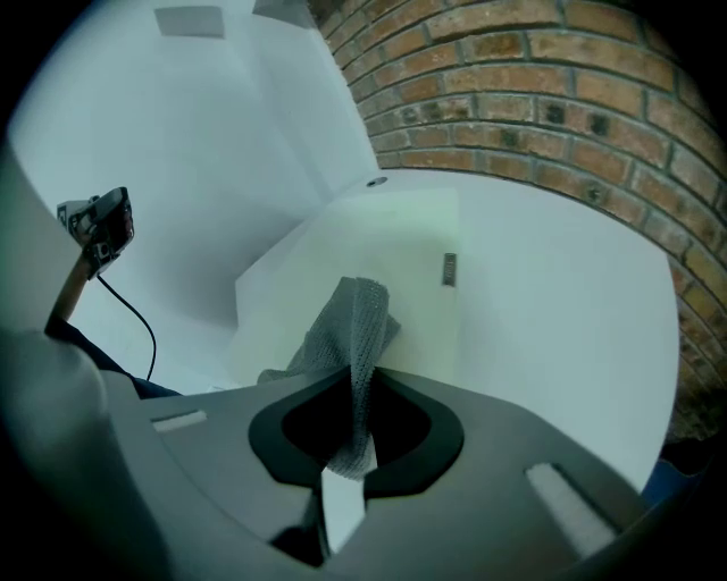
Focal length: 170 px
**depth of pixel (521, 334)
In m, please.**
0.127

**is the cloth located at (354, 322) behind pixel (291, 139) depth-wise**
nope

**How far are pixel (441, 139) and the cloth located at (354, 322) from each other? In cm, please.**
46.7

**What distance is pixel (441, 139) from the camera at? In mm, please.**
313

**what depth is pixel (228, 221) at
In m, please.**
0.394

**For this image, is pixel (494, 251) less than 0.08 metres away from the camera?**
nope

